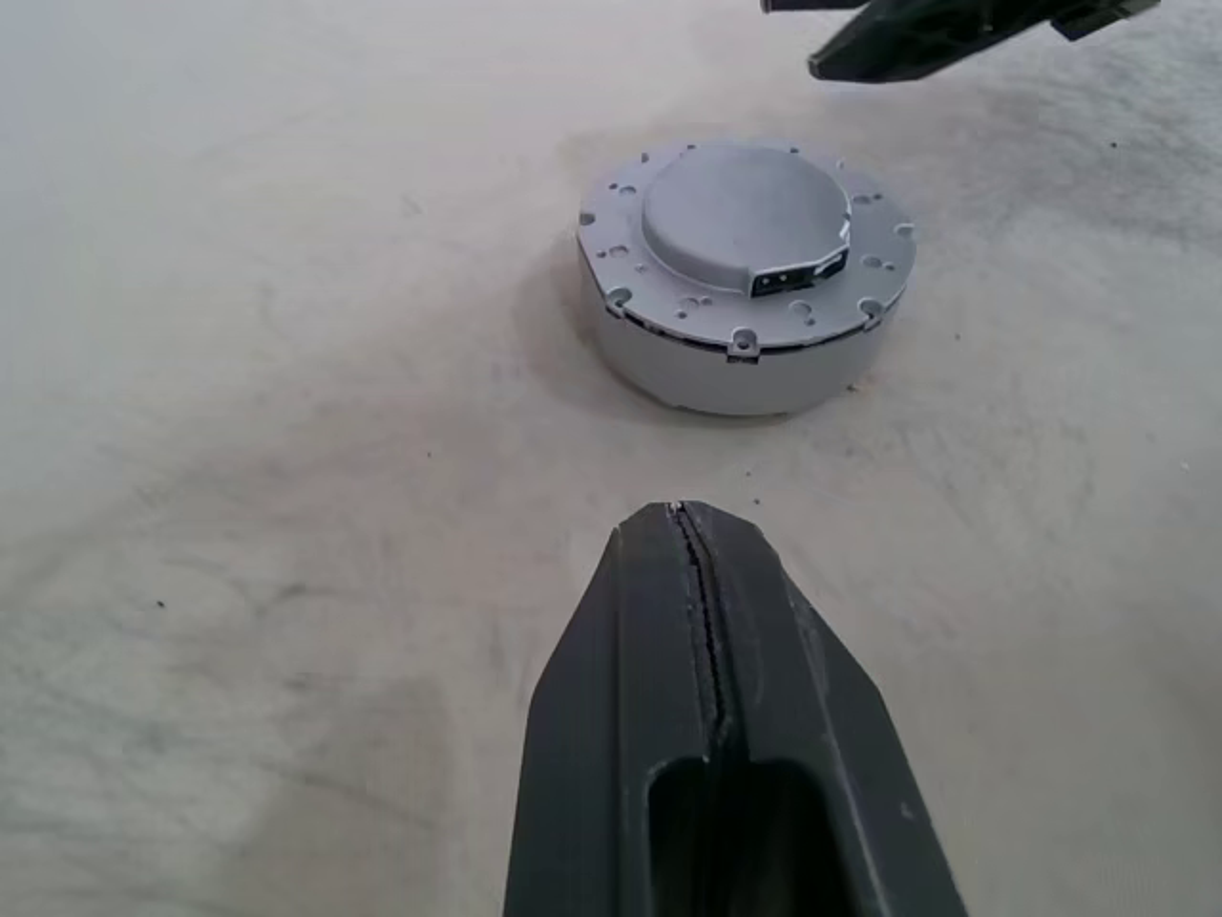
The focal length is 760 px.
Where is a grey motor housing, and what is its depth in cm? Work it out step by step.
Location: (749, 266)
Edges: (583, 277), (907, 277)
Span in the image = 907 − 583 = 324 px
Real span ≈ 8.8 cm
Depth = focal length × real span / span in the image = 760 × 8.8 / 324 = 20.6 cm
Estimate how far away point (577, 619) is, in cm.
7.4
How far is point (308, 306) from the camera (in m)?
0.25
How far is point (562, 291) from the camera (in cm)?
24.8
